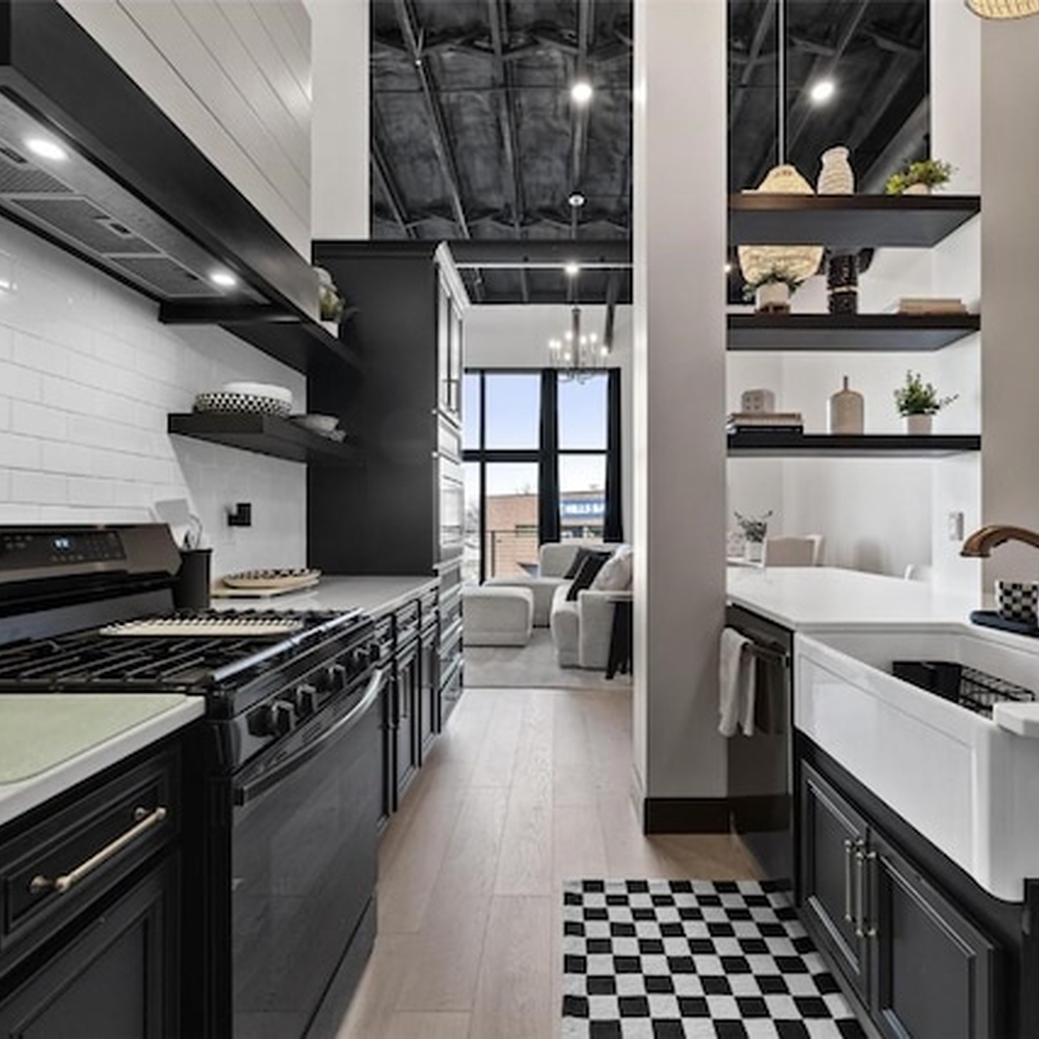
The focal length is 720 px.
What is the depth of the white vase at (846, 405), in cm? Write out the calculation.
Edges: (846, 374), (846, 435)
Physical size: about 24.8 cm
Size in the image = 435 - 374 = 61 px
Distance from the camera = focal length * physical size / size in the image = 720 * 24.8 / 61 = 292.7 cm
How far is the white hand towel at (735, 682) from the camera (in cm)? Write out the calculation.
Edges: (733, 628), (731, 736)
Physical size: about 37.0 cm
Size in the image = sqrt((733 - 731)^2 + (736 - 628)^2) = 108 px
Distance from the camera = focal length * physical size / size in the image = 720 * 37.0 / 108 = 246.7 cm
